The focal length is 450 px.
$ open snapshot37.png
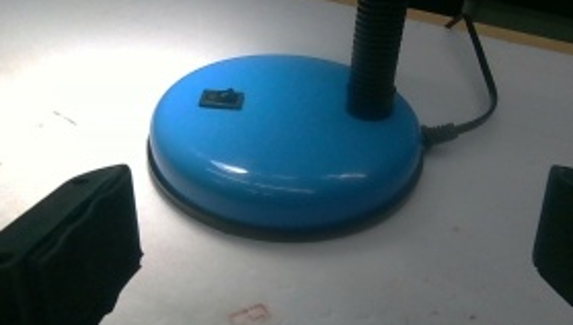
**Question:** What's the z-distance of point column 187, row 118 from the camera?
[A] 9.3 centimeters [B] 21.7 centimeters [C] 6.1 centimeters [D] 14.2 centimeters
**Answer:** B

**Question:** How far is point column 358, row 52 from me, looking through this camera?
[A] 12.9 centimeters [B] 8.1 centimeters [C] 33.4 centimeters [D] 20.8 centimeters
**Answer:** D

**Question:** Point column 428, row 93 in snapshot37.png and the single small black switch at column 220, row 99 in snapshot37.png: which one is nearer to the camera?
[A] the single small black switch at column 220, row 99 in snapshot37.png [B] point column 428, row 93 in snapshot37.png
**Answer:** A

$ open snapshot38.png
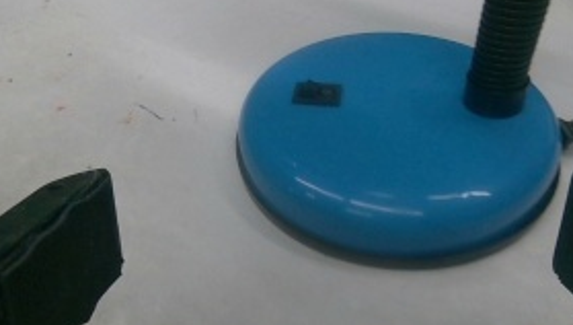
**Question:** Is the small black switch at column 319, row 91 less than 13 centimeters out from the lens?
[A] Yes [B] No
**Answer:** B

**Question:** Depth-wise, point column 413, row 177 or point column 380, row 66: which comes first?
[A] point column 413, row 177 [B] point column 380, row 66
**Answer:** A

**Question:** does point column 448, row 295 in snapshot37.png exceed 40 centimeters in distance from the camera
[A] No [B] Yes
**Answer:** A

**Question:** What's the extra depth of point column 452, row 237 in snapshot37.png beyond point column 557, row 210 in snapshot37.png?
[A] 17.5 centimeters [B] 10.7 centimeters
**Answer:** B

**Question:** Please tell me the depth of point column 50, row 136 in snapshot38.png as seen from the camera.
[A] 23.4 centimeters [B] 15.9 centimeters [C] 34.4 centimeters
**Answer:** A

